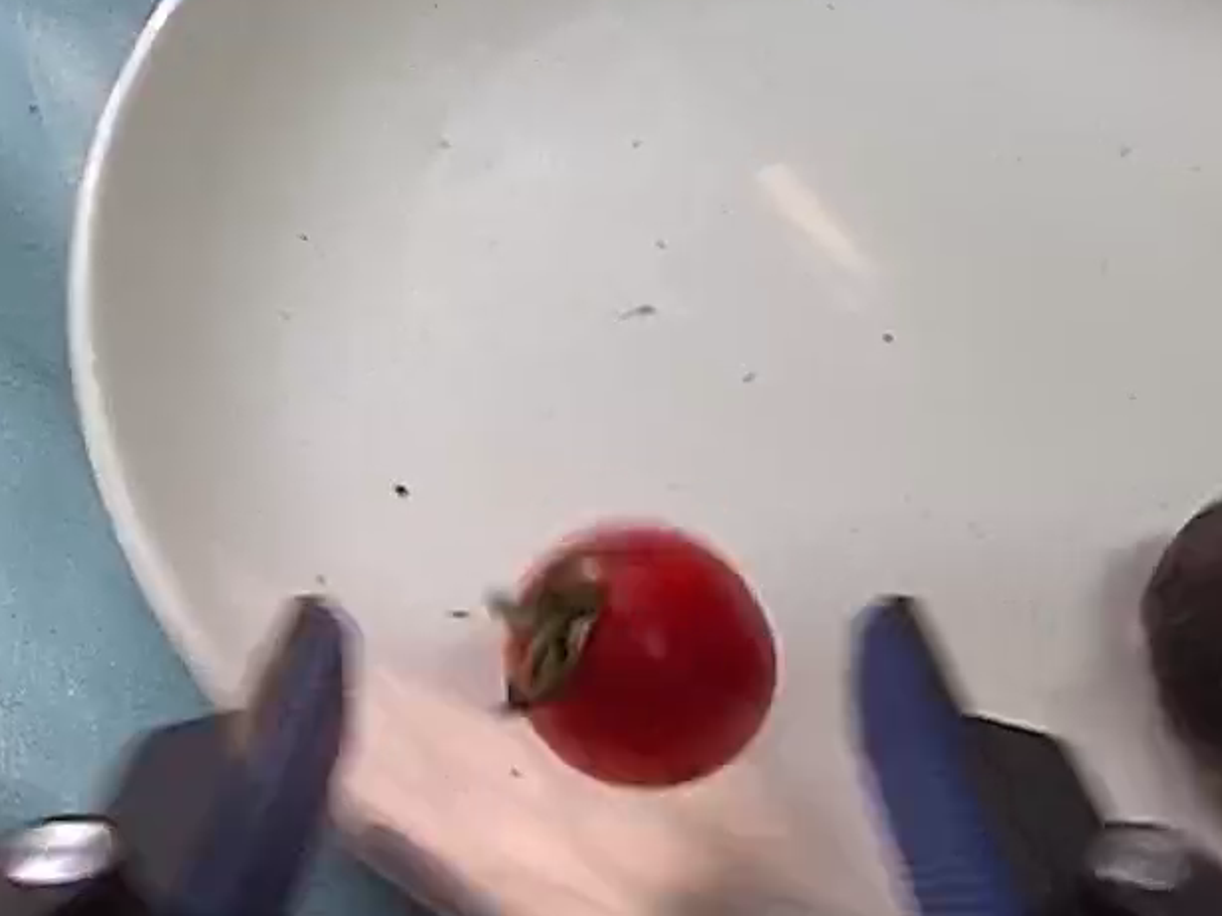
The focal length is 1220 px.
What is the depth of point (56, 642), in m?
0.165
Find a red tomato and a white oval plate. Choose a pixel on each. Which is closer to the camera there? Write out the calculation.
Red tomato: pixel (634, 630), depth ~ 11.4 cm
White oval plate: pixel (855, 173), depth ~ 22.1 cm
Compare the depths: 11.4 < 22.1
Closer: red tomato
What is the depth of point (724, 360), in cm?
19.5
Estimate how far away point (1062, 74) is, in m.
0.240
